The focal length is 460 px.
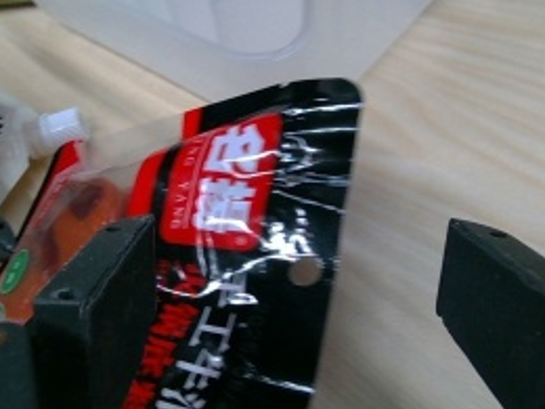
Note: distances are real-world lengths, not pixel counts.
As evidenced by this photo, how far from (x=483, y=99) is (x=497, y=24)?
48 mm

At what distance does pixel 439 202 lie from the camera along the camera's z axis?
6.76 inches

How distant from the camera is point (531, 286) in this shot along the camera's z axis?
0.240 feet

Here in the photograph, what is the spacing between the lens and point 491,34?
0.698 ft

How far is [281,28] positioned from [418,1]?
69 mm

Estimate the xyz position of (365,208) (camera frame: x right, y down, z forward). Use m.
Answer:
(0.035, 0.002, 0.175)

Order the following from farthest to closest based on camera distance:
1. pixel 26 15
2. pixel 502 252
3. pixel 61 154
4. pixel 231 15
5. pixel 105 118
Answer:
pixel 26 15 → pixel 105 118 → pixel 61 154 → pixel 231 15 → pixel 502 252

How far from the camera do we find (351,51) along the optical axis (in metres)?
0.182

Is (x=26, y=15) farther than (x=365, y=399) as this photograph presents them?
Yes

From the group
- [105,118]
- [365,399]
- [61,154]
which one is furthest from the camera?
[105,118]

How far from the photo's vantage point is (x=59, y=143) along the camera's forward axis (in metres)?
0.209

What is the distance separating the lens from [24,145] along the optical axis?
0.673 ft

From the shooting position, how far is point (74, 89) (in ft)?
0.808

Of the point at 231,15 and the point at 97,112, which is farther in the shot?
the point at 97,112

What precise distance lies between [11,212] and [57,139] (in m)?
0.040

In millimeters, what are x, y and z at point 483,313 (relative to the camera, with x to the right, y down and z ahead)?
(39, 20, 85)

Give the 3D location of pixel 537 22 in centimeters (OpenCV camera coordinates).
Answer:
(12.0, -8.3, 21.2)

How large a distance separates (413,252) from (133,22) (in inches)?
6.01

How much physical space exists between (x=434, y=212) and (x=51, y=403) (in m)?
0.142

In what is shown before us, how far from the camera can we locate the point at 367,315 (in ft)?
0.504

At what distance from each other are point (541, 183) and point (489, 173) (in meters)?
0.018

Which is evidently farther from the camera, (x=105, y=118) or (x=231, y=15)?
(x=105, y=118)

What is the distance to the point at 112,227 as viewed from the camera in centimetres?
8.8
